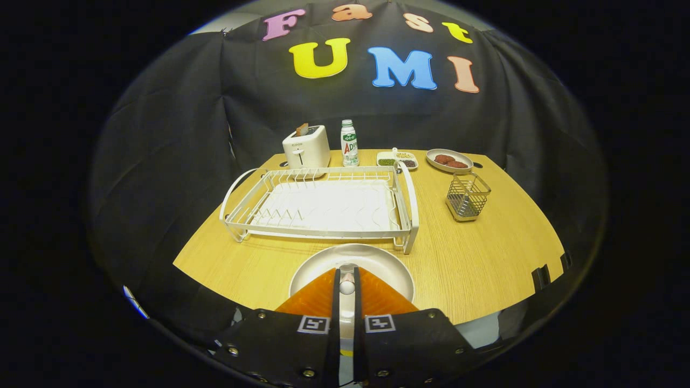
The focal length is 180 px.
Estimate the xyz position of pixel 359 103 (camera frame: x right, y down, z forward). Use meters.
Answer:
(0.052, -0.566, 0.762)

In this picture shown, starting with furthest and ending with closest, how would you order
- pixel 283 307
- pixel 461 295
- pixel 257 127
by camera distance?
pixel 257 127, pixel 461 295, pixel 283 307

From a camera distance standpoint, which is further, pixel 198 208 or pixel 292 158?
pixel 198 208

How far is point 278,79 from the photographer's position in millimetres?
663

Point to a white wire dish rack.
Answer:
[324,207]

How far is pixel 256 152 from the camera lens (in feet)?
3.011

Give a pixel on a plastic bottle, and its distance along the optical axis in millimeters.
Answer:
(349, 142), 560 millimeters

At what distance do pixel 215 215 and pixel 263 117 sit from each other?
68.4 cm

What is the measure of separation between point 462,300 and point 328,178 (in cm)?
52.0

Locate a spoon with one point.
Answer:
[347,284]

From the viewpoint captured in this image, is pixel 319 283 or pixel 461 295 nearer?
pixel 319 283

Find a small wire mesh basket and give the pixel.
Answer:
(467, 196)

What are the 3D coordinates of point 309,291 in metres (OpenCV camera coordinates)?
(-0.026, 0.068, 0.100)

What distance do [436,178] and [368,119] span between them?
0.525 metres

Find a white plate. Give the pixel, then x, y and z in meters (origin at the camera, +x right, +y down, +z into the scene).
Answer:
(377, 259), at (0.045, 0.110, 0.274)

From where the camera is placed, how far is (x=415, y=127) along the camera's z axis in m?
0.818

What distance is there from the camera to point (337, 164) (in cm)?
67.0

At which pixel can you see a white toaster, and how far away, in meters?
(306, 147), 0.506 meters

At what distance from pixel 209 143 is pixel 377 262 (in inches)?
40.93

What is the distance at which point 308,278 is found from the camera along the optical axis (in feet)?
0.823

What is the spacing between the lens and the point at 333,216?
40.1 centimetres

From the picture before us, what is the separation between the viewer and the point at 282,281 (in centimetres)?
25.9

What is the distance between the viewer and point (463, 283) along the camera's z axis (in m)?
0.209
